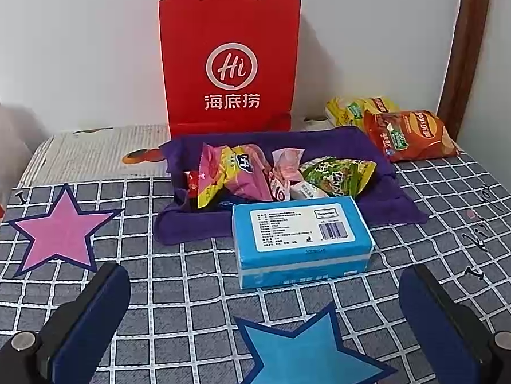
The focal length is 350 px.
[request] Suppose the red paper bag at pixel column 230, row 43 doesn't move. Would the blue star at pixel column 303, row 372 have to travel farther from the camera or closer to the camera to reach it?
[reply] Farther
[request] I need the purple cloth at pixel column 383, row 204 at the blue star at pixel column 303, row 372. Do I move it left or right in the picture?
[reply] Left
[request] The blue box at pixel column 291, row 240 stays put; if you carried the purple cloth at pixel column 383, row 204 there, would you move it right or left across the image?
[reply] Left
[request] Someone wants to drag the pink star at pixel column 62, row 232 to the red paper bag at pixel column 230, row 43. Do they drag it right or left in the picture?
[reply] Right
[request] Is the blue box at pixel column 291, row 240 narrow enough to fit between gripper fingers opened all the way to 4.4cm? Return a boolean.
[reply] False
[request] Moving the red paper bag at pixel column 230, row 43 toward the pink star at pixel column 62, row 232: up or down, as seen in the picture?
[reply] Down
[request] Using the red paper bag at pixel column 230, row 43 as the origin, is the blue box at pixel column 291, row 240 up or down along the image's vertical axis?
[reply] Down
[request] Using the blue star at pixel column 303, row 372 as the baseline, is the purple cloth at pixel column 383, row 204 closer to the camera or farther from it?
[reply] Farther
